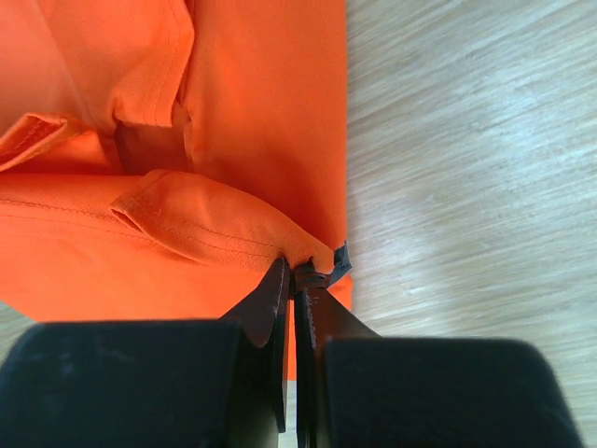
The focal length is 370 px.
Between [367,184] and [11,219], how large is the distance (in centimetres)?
18.3

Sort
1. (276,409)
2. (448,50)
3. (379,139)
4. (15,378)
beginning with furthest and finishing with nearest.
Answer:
1. (379,139)
2. (448,50)
3. (276,409)
4. (15,378)

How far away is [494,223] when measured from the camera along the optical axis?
0.186m

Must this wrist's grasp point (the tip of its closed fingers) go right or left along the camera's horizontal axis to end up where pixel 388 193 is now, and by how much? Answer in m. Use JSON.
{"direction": "right", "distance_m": 0.049}

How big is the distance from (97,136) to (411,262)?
185mm

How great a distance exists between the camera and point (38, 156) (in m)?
0.192

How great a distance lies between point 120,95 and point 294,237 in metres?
0.115

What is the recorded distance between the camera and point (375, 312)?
226 millimetres

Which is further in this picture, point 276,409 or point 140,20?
point 140,20

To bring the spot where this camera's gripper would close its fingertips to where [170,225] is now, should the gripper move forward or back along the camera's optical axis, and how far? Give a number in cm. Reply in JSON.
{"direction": "forward", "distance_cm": 2.2}

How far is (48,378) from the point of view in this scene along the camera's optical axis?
1.21 inches

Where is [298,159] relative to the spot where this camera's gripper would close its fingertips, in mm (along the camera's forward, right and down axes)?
(37, 2, -51)

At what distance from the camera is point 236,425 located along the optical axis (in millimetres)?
39

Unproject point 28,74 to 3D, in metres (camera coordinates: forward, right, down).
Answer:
(0.197, -0.148, -0.081)

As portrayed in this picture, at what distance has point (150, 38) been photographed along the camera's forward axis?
17.4 centimetres

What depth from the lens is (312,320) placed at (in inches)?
3.34

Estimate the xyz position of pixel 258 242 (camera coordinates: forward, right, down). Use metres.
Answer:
(0.164, -0.018, 0.008)

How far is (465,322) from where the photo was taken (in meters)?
0.215

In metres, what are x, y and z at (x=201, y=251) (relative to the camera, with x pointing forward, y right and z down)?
(0.172, -0.046, 0.013)

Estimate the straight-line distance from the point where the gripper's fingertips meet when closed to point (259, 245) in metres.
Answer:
0.023

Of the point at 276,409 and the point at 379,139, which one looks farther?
the point at 379,139

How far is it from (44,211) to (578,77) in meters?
0.251

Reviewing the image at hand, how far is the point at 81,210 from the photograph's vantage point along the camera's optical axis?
0.577 feet

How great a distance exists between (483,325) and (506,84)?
0.437ft

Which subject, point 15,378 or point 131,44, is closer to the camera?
point 15,378

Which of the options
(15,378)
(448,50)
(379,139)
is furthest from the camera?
(379,139)
